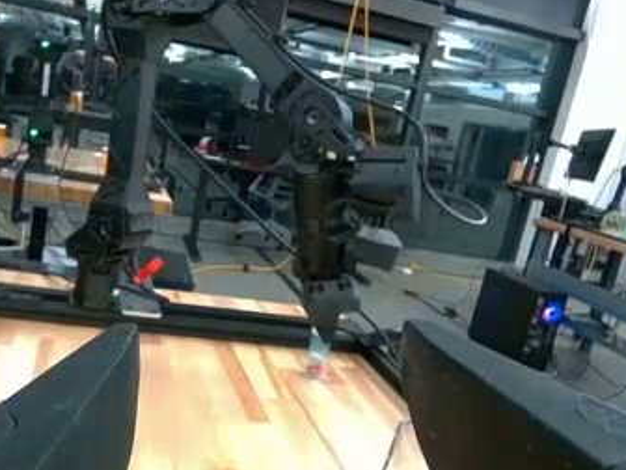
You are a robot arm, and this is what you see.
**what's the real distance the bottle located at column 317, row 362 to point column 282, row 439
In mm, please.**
167mm

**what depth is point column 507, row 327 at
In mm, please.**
3792mm

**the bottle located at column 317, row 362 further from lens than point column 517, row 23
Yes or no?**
no

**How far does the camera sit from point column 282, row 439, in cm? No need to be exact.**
55cm

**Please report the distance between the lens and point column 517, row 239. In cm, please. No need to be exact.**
542cm

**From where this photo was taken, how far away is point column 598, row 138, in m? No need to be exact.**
4.30m

